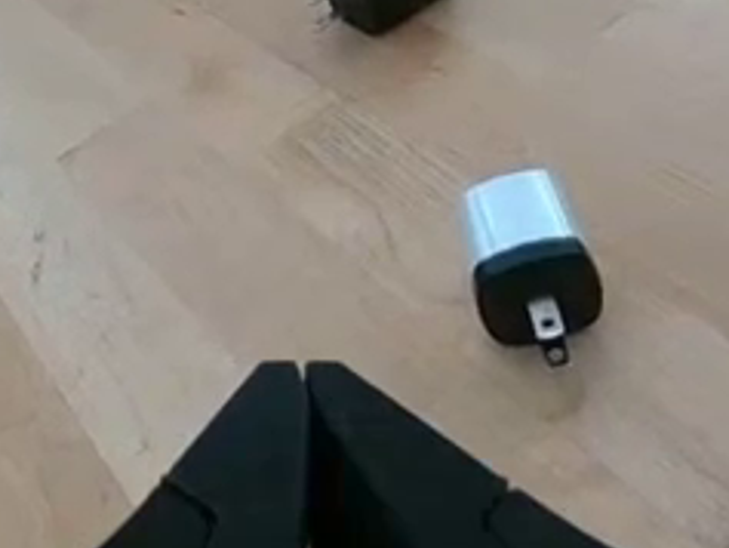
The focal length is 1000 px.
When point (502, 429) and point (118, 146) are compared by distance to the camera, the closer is point (502, 429).
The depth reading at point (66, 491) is 27 centimetres.
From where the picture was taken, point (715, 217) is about 29 centimetres away.
